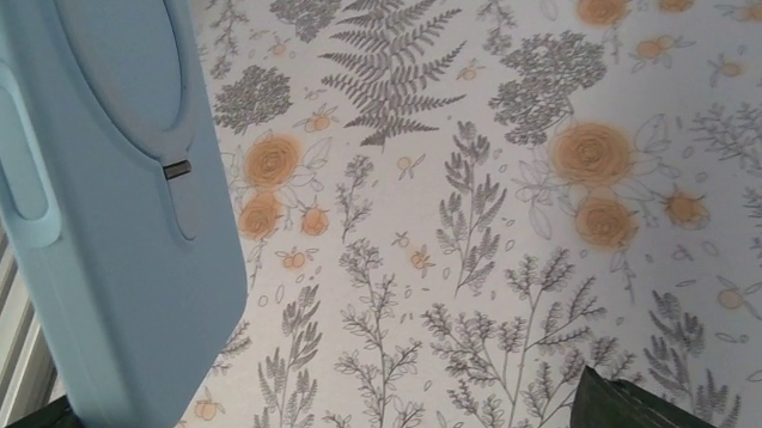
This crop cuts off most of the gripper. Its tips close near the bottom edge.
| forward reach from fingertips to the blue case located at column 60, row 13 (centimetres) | 1.0 |
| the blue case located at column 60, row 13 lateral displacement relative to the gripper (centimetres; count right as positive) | -4.5 |
